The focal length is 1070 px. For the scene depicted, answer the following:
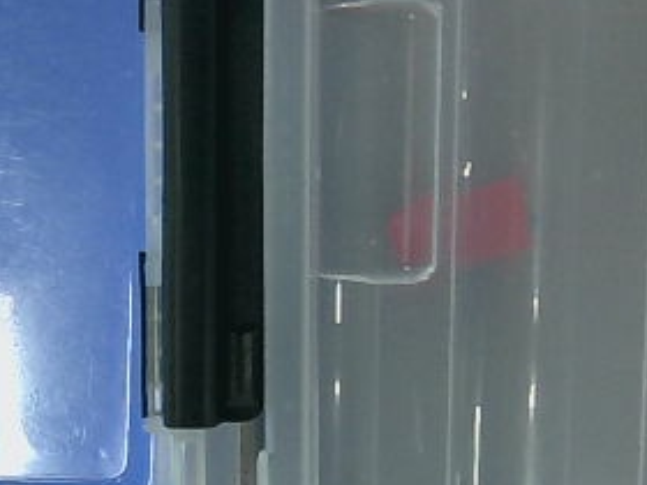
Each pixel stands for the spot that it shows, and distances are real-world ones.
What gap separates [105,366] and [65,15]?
162mm

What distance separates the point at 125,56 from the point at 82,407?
0.165 metres

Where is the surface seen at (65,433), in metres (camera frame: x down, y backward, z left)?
(0.091, -0.498, 0.123)

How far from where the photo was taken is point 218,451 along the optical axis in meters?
0.334

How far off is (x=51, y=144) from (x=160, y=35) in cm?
18.0

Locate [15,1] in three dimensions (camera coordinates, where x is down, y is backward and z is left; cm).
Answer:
(-11.0, -48.9, 14.0)

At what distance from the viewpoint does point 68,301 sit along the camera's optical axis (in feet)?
1.626

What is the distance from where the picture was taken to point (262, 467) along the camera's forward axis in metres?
0.335

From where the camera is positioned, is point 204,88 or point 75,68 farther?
point 75,68

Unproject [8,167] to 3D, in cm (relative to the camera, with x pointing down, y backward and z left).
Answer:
(-3.5, -49.2, 14.6)

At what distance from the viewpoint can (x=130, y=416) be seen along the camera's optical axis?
49.8 cm

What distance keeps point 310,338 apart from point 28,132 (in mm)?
221

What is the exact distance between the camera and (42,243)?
494 millimetres

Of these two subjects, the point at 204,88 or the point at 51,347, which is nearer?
the point at 204,88

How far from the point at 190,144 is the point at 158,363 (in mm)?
69

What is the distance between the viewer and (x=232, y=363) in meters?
0.331

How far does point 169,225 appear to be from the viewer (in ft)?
1.071

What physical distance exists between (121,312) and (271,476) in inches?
7.34

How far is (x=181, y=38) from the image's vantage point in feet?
1.062

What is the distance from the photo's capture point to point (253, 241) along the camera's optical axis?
0.333 metres
